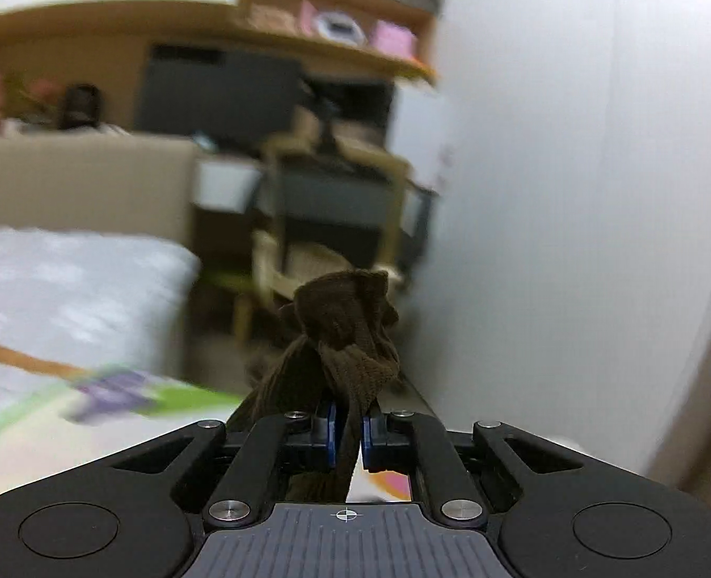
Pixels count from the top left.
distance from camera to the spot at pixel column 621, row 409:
69 cm
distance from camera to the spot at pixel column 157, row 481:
6 cm
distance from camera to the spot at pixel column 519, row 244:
108 cm
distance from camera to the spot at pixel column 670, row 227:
61 cm
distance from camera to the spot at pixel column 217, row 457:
8 cm
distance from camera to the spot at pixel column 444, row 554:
5 cm
